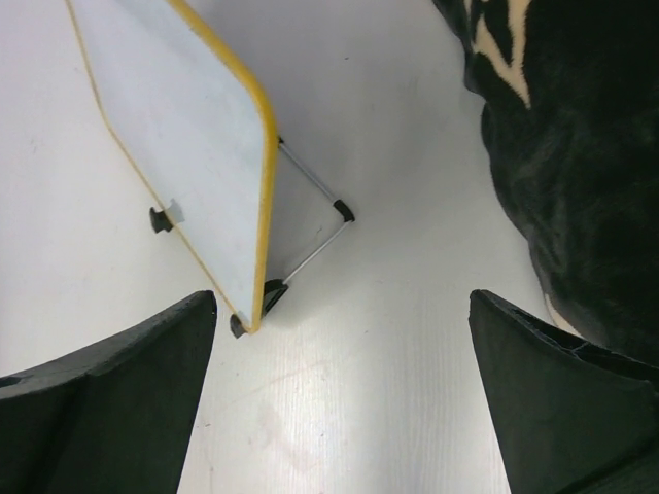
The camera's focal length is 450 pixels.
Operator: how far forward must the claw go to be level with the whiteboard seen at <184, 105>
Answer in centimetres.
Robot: 18.4 centimetres.
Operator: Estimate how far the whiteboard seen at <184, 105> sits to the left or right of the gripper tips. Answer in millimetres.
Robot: Left: 107 millimetres.
